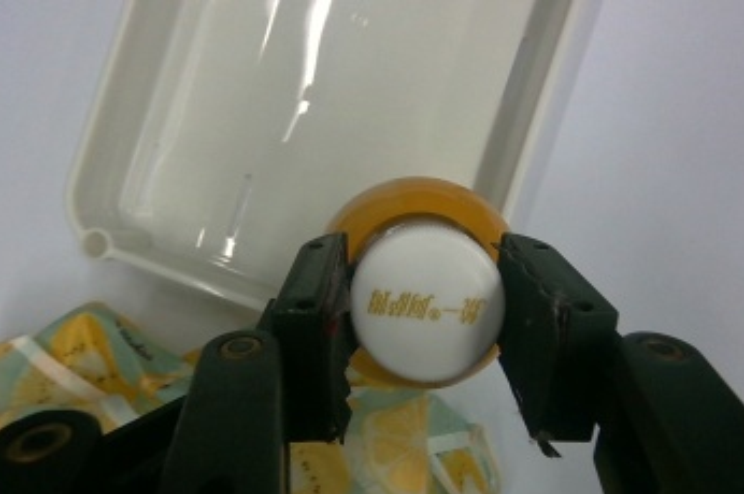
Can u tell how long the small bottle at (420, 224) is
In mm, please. 48
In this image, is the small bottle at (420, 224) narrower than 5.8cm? Yes
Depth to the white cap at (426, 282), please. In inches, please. 3.7
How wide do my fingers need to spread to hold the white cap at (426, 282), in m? 0.032
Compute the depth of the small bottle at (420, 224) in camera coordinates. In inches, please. 3.8
